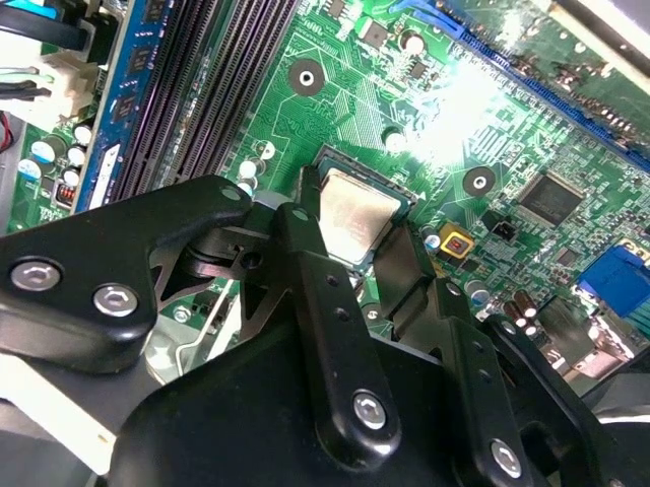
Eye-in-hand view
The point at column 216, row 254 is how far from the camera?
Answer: 10.7 cm
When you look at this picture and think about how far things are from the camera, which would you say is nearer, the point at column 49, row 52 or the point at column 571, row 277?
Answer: the point at column 49, row 52
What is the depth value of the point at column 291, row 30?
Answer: 12.8 cm
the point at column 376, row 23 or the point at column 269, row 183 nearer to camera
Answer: the point at column 376, row 23
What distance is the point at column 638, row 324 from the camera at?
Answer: 15.3 cm
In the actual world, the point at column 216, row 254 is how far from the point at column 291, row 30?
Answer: 7.6 cm
